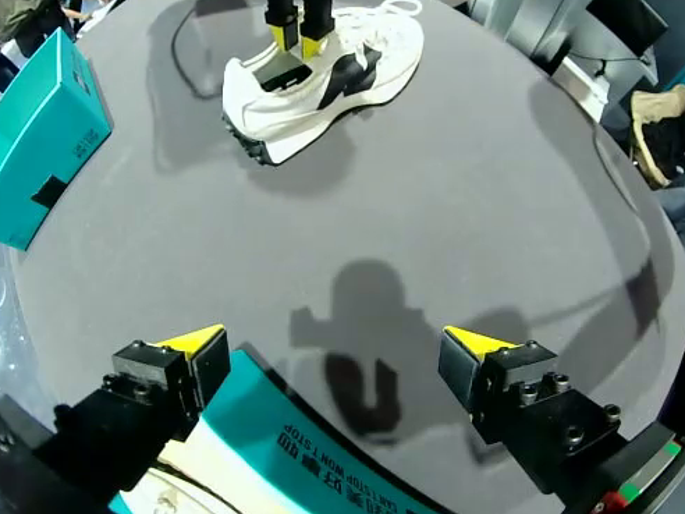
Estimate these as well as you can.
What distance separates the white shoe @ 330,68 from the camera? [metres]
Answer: 0.244 metres.
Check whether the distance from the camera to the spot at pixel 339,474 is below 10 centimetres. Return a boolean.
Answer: False
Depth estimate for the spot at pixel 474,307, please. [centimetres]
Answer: 28.4 centimetres.
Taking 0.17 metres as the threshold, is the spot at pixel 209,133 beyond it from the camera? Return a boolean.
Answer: True
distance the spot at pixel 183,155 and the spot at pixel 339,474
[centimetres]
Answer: 39.1 centimetres.
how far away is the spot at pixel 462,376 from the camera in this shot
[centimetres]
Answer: 9.0 centimetres.
